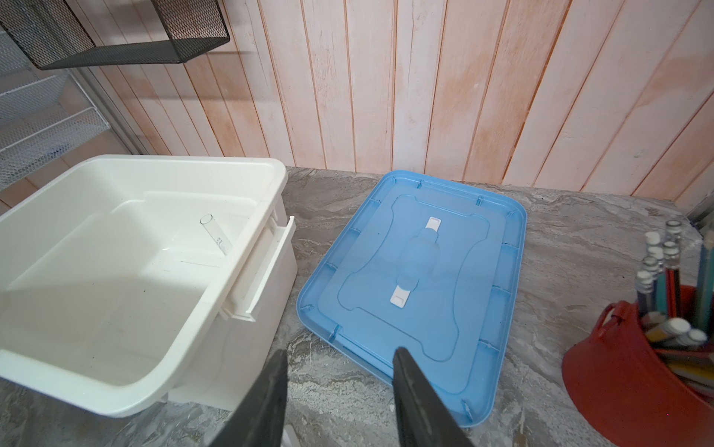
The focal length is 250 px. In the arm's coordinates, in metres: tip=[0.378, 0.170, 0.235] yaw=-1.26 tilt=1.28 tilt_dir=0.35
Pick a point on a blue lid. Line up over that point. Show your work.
Blue lid: pixel (412, 283)
Where the gripper would land: (369, 444)
Offset right in the image: about 0.076 m
Offset up in the image: about 0.158 m
Image right, in the arm's axes = (cos(yaw), sin(yaw)) = (cos(-1.26), sin(-1.26)) = (0.306, -0.952)
Image up, in the arm's axes = (-sin(yaw), cos(yaw)) = (0.952, 0.306)
Move = offset right * image right + offset up * image up = 0.076 * (0.306, -0.952) + 0.158 * (0.952, 0.306) = (0.174, -0.024) m
New position = tip + move = (0.378, 0.170) + (0.174, -0.024) = (0.552, 0.146) m
Distance to move = sqrt(0.174^2 + (-0.024)^2) = 0.176 m
Lined up already (within 0.02 m)? 0.176 >= 0.02, so no
